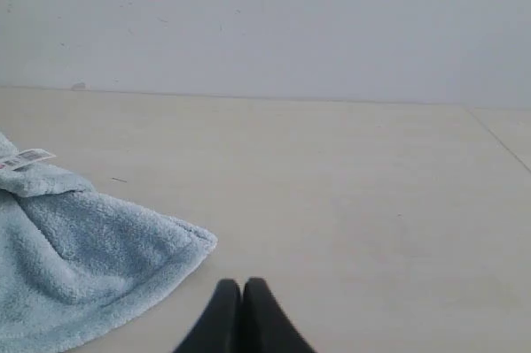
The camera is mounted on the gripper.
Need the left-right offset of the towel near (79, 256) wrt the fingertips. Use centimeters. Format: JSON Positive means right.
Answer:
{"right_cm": -12.2}
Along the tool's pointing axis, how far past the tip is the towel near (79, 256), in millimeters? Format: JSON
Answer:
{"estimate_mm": 192}
